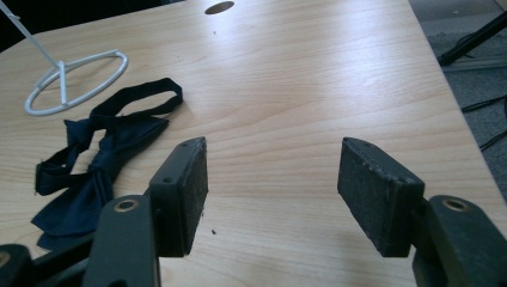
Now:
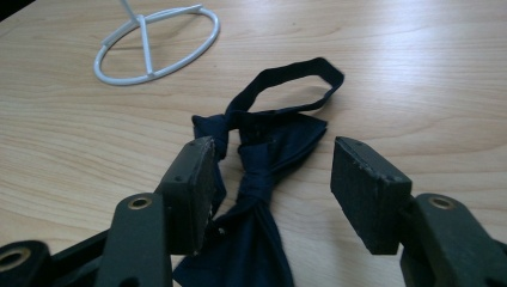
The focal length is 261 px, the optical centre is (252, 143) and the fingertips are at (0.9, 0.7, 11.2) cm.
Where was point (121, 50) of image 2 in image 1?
[51, 90]
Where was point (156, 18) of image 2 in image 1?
[77, 62]
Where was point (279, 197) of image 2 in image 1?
[125, 170]
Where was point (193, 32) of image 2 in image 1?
[108, 71]
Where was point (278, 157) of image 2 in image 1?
[121, 143]
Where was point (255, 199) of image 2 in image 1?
[95, 168]
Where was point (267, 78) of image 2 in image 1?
[126, 94]
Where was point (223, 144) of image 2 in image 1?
[88, 140]
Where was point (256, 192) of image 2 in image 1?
[97, 164]
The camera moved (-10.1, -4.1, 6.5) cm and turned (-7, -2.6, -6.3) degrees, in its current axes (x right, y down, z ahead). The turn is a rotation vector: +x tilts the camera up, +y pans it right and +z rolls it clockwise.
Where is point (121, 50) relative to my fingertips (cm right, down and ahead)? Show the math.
Match in image 1: (51, 90)
Lens distortion: small
Without the rotation = (51, 90) rotated by (7, 2.6, 6.3) degrees = (71, 37)
Disparity in x = 71 − 121 = -50 px
Pixels from centre = 71 − 252 = -181 px
Depth = (focal length × move right − pixels from centre × move ahead) ÷ disparity = (261 × (-10.1) − (-181) × 6.5) ÷ (-50) = (-2636.1 − (-1176.5)) ÷ (-50) = -1459.6 ÷ (-50) = 29.2 cm
Right of the camera ≈ -14.9 cm
Down from the camera ≈ -10.4 cm
Offset = (right, down, depth) − fingertips = (-14.9, -10.4, 29.2) − (0.9, 0.7, 11.2) = (-15.8, -11.1, 18.0) cm
Between the fingers? no
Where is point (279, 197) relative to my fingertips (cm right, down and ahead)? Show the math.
Match in image 1: (125, 170)
Lens distortion: small
Without the rotation = (125, 170) rotated by (7, 2.6, 6.3) degrees = (139, 125)
Disparity in x = 139 − 279 = -140 px
Pixels from centre = 139 − 252 = -113 px
Depth = (focal length × move right − pixels from centre × move ahead) ÷ disparity = (261 × (-10.1) − (-113) × 6.5) ÷ (-140) = (-2636.1 − (-734.5)) ÷ (-140) = -1901.6 ÷ (-140) = 13.6 cm
Right of the camera = (x − centre x) × depth ÷ focal length = (279 − 252) × 13.6 ÷ 261 = 1.4 cm
Down from the camera = (y − centre y) × depth ÷ focal length = (197 − 143) × 13.6 ÷ 261 = 2.8 cm
Offset = (right, down, depth) − fingertips = (1.4, 2.8, 13.6) − (0.9, 0.7, 11.2) = (0.5, 2.1, 2.4) cm
Between the fingers? no
